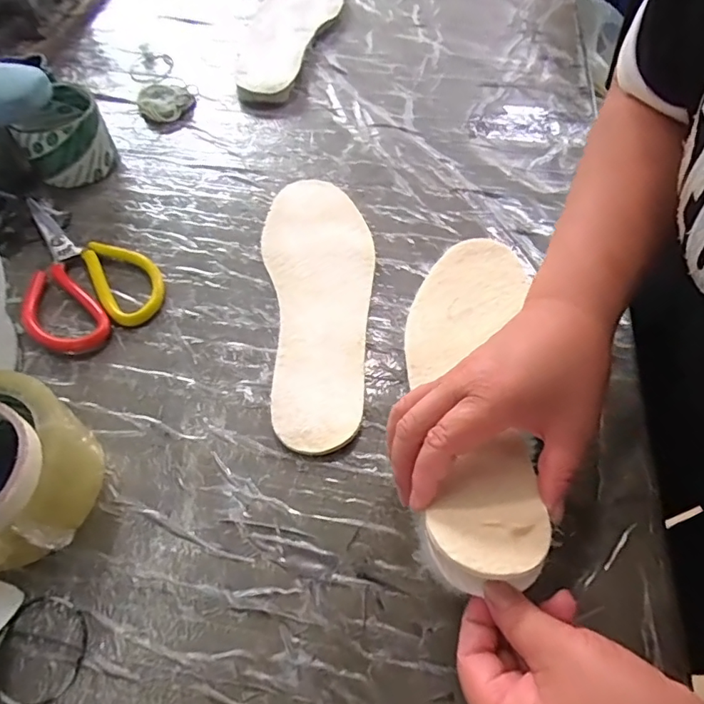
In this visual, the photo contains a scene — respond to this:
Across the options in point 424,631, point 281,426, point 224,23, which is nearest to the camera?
point 424,631

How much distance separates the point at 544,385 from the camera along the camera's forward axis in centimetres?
26.9

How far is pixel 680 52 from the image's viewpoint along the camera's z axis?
272 millimetres

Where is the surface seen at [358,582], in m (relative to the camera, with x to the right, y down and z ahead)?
(0.004, 0.138, 0.312)

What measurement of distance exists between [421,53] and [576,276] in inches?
18.73

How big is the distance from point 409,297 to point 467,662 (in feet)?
0.882

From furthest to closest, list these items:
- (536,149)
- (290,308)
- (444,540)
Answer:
(536,149) → (290,308) → (444,540)

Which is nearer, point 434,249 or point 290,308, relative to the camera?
point 290,308

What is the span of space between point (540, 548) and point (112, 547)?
0.253 meters

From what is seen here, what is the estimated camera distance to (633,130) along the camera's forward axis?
0.336 m

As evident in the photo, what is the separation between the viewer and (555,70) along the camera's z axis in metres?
0.618

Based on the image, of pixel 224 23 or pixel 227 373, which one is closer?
pixel 227 373

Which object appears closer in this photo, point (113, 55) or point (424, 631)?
point (424, 631)

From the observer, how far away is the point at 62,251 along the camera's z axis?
17.67 inches

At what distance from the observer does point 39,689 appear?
11.08 inches

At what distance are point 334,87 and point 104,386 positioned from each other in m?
0.433

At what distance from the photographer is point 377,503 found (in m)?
0.337

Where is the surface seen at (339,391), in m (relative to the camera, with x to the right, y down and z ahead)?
(-0.009, 0.029, 0.374)

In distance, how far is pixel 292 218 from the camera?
477 mm

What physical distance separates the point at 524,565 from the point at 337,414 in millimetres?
156

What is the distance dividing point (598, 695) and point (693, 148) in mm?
261

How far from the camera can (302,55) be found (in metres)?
0.650

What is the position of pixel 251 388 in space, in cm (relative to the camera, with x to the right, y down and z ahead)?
(-7.4, 2.7, 38.6)
